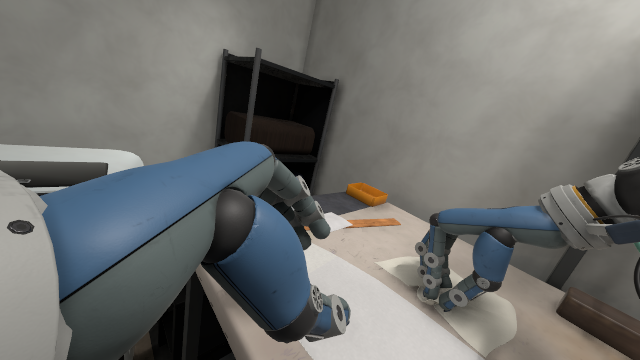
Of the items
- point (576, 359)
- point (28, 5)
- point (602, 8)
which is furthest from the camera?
point (28, 5)

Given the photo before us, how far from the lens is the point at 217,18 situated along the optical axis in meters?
1.023

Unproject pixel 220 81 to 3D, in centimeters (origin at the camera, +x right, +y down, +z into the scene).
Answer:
(-48.6, -48.1, 110.7)

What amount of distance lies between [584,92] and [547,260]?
47.2cm

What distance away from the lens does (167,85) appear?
994 millimetres

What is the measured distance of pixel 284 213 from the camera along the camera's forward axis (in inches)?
11.01

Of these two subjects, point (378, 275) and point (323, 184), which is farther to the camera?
point (323, 184)

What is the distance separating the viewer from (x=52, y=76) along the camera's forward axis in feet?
2.554

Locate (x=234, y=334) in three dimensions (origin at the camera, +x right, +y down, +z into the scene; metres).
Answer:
(-0.113, 0.205, 0.300)

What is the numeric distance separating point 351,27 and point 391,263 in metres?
1.128

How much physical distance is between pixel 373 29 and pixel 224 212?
120.5 cm

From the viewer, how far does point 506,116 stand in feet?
2.344

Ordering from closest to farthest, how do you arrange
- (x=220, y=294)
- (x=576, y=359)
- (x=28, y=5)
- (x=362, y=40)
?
(x=220, y=294), (x=576, y=359), (x=28, y=5), (x=362, y=40)

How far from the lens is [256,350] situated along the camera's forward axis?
279 mm

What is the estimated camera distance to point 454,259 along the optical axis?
60.4 centimetres

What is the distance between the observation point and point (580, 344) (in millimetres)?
414

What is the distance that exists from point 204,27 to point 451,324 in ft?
4.373

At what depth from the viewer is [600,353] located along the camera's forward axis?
0.405 m

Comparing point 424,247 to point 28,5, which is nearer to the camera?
point 424,247

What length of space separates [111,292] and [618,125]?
3.131 ft

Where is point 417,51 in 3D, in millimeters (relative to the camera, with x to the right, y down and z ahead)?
(388, -512, 902)

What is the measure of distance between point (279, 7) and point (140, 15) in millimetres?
631

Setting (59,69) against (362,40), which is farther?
(362,40)
